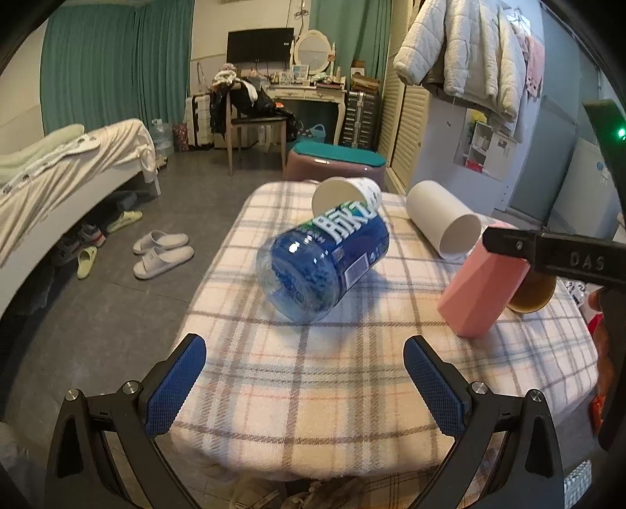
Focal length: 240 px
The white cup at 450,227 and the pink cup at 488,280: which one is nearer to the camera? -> The pink cup.
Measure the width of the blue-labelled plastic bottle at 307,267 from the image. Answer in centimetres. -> ~5.9 centimetres.
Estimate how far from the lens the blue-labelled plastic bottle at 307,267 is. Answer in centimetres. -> ~15.6 centimetres.
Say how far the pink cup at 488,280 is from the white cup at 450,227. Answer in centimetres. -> ~10.4 centimetres.
